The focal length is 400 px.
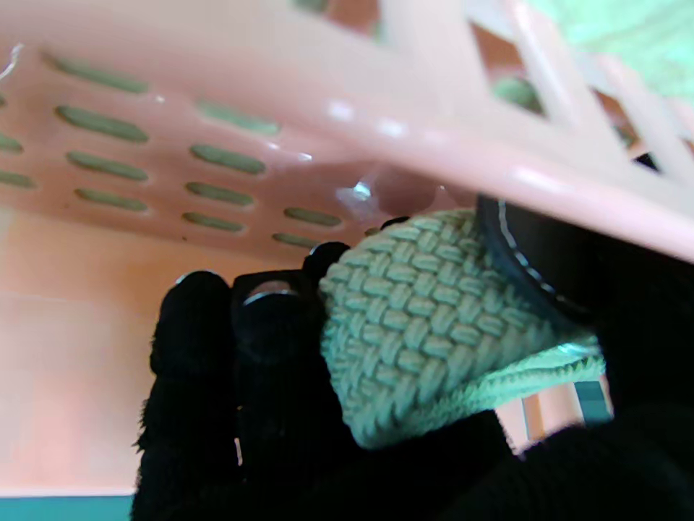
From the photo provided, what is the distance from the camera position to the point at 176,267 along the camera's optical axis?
13.8cm

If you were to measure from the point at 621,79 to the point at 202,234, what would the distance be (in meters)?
0.123

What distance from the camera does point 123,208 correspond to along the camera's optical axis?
0.411ft

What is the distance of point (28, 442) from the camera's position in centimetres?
11.0

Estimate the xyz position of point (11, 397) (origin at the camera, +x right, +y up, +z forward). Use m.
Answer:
(-0.091, -0.037, 0.111)

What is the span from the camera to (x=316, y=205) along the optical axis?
0.123 metres

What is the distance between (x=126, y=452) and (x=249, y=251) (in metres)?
0.072

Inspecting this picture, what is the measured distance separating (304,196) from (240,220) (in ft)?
0.084

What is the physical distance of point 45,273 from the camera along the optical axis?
0.403ft

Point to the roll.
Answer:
(410,326)

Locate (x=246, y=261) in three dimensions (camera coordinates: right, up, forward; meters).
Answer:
(-0.037, 0.000, 0.149)

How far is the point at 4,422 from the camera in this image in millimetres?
109

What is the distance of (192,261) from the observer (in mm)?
141

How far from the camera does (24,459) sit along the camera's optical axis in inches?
4.26
